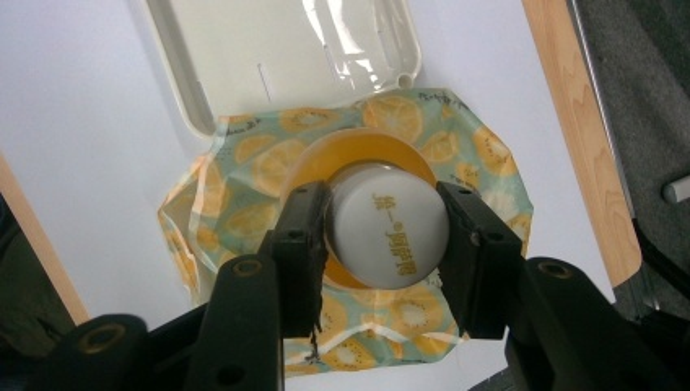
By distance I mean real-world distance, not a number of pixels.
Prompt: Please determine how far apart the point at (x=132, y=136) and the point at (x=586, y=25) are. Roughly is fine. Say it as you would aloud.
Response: One thousand two hundred fifty-six millimetres.

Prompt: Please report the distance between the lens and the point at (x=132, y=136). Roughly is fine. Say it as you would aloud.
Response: Three hundred millimetres.

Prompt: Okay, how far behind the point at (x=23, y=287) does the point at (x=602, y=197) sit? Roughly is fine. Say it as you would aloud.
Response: Seventy-four millimetres.

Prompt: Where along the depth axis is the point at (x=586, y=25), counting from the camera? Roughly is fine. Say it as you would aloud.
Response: One thousand forty-six millimetres.

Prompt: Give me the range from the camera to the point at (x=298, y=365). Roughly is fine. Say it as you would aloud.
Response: Two hundred ninety-nine millimetres.

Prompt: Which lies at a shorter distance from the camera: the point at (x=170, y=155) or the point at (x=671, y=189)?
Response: The point at (x=170, y=155).

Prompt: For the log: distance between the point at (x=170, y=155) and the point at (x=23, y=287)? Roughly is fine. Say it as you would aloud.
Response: Two hundred fourteen millimetres.

